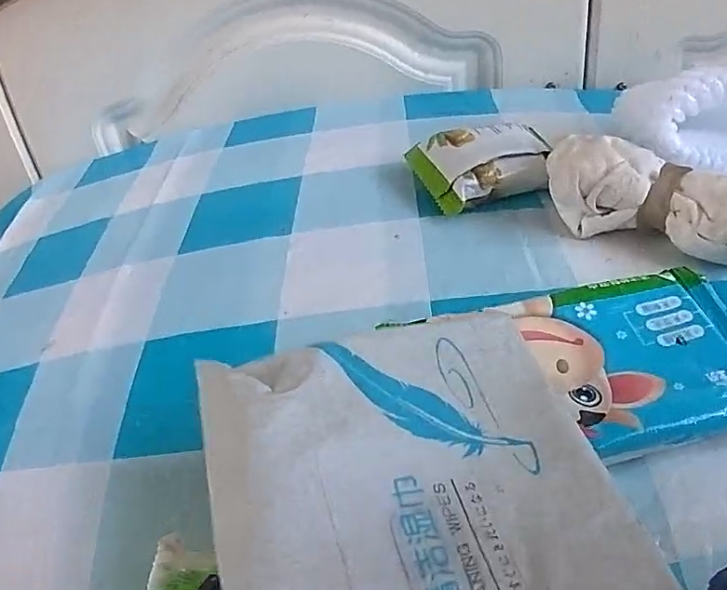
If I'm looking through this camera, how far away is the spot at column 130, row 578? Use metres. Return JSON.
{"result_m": 0.143}
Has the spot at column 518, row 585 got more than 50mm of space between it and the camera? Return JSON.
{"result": true}
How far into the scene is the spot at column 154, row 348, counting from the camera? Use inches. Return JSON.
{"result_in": 8.5}
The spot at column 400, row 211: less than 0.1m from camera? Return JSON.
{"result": false}
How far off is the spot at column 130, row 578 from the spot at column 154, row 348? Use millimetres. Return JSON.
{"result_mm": 95}
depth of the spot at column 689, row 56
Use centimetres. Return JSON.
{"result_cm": 34.7}
